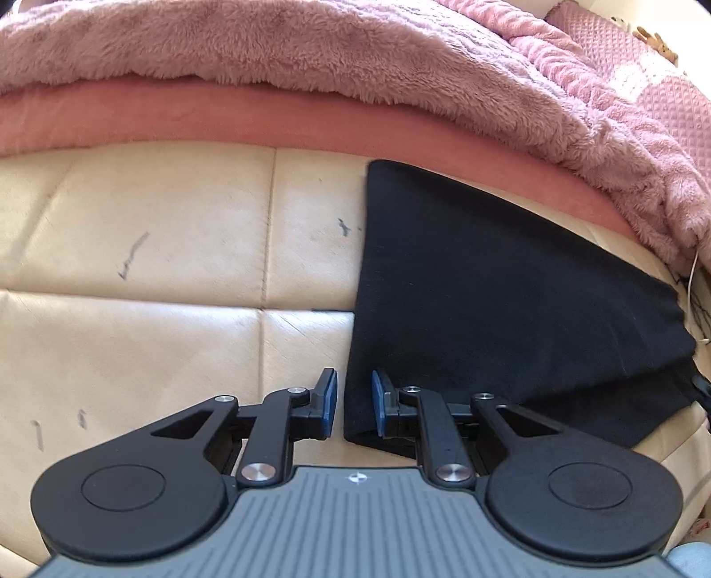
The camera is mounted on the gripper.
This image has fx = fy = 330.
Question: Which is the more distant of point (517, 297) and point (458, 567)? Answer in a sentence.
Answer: In terms of distance to the camera, between point (517, 297) and point (458, 567) the larger belongs to point (517, 297).

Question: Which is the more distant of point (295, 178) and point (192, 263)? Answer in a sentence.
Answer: In terms of distance to the camera, between point (295, 178) and point (192, 263) the larger belongs to point (295, 178).

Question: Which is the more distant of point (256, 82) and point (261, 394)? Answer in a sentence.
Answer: In terms of distance to the camera, between point (256, 82) and point (261, 394) the larger belongs to point (256, 82).

